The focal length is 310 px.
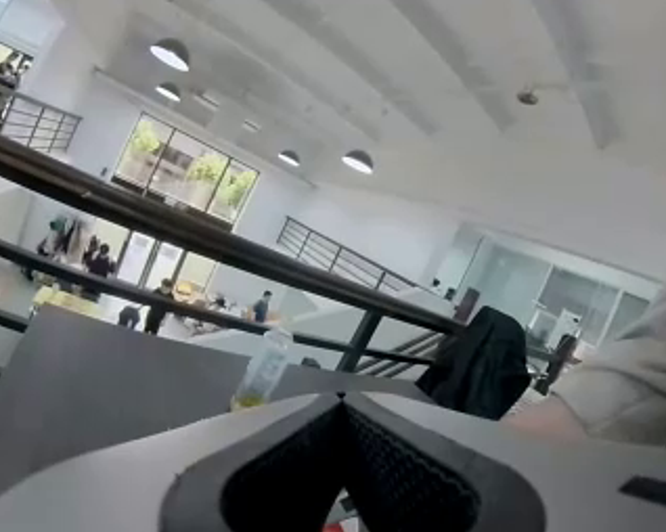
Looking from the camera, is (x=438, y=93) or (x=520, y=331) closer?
(x=520, y=331)

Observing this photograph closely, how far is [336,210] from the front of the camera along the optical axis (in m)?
6.674

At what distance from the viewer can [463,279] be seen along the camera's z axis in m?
5.102

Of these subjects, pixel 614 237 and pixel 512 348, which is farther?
pixel 614 237

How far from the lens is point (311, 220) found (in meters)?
7.017

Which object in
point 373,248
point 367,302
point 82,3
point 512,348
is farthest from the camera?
point 373,248

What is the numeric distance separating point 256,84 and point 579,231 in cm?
609.2

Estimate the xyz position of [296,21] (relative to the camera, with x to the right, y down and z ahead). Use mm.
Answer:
(-504, -3214, 3498)

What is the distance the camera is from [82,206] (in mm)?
588

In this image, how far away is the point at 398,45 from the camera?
135.62 inches

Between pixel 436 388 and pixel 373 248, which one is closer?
pixel 436 388

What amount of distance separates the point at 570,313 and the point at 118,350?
18.236ft

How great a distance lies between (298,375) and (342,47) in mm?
4542

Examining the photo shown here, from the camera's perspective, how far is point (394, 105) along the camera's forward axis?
15.237ft

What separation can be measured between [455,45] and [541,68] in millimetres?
1026

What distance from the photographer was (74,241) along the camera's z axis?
567.8cm

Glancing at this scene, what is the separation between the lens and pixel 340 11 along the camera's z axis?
3.247 meters

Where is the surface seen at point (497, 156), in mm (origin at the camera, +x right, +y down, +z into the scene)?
(2514, -1650, 4331)

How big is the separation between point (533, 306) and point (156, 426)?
554.3 cm

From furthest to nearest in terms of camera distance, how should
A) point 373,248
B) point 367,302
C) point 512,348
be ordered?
point 373,248 → point 512,348 → point 367,302

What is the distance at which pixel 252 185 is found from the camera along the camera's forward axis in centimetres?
687.6

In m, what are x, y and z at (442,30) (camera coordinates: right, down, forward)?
(1.241, -2.642, 2.911)

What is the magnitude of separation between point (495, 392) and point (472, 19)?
3.378 metres
